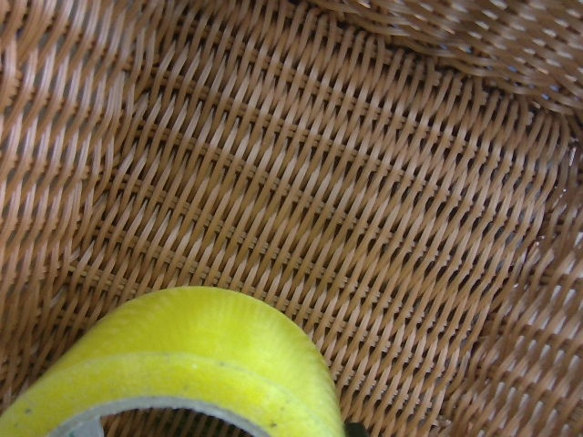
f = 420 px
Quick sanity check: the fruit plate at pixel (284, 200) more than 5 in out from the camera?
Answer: not in this picture
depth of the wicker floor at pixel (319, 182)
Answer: about 6.9 in
